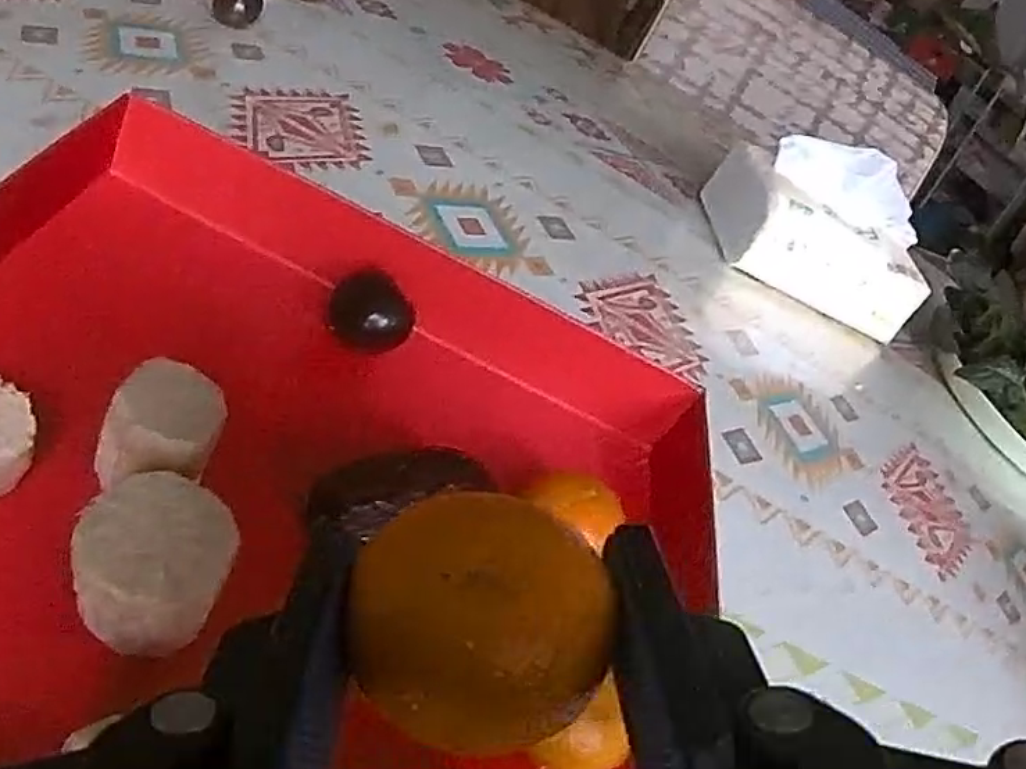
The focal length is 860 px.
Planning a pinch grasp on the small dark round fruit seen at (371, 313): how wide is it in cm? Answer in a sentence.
In reality, the small dark round fruit seen at (371, 313) is 2.6cm wide.
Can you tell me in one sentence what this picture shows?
My black gripper is holding an orange fruit over a red tray that has more orange fruit, some dark items and several pale round pieces in it, on a table with a patterned cloth.
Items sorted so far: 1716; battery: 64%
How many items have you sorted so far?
1716 items
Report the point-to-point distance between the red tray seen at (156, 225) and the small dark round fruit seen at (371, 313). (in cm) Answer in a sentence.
The red tray seen at (156, 225) and the small dark round fruit seen at (371, 313) are 8.1cm apart.
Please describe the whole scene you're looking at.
I'm looking down at a red tray on a table covered with a pale cloth printed with geometric patterns, and my gripper has an orange fruit between its black fingers. In the tray are more orange fruit, a shiny dark round item, a larger dark item and some pale chunky pieces. Beyond the tray there's a white tissue box in bright light, with some leafy greenery at the right edge.
